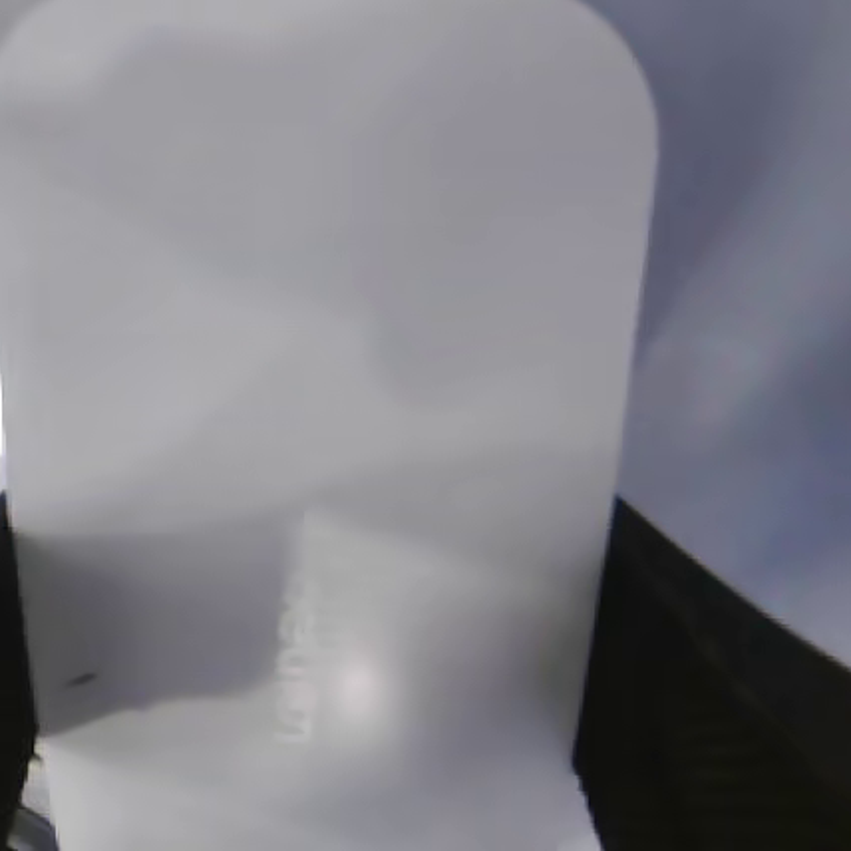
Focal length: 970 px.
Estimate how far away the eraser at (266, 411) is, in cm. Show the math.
Actual span ≈ 6.1 cm
Edges: (4, 411), (623, 411)
Apparent span = 623 - 4 = 619 px
Depth = focal length · actual span / apparent span = 970 · 6.1 / 619 = 9.6 cm
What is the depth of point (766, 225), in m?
0.12
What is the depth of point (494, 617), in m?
0.10
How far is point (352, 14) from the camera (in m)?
0.09
